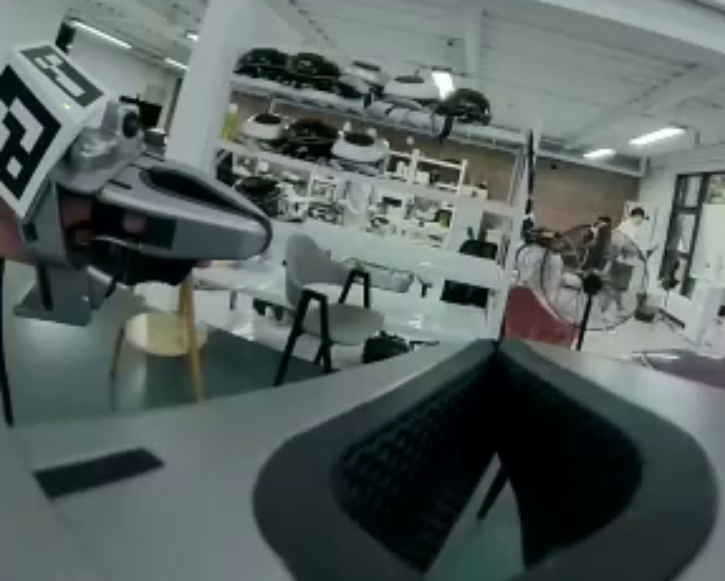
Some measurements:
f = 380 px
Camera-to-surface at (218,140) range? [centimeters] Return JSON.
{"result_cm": 238}
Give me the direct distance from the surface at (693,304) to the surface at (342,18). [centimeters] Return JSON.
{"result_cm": 566}
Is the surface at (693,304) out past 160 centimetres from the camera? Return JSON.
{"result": true}
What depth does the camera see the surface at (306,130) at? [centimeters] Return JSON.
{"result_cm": 226}
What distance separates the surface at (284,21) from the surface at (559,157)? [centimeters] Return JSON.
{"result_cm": 476}
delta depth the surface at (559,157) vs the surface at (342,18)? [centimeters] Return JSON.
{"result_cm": 223}
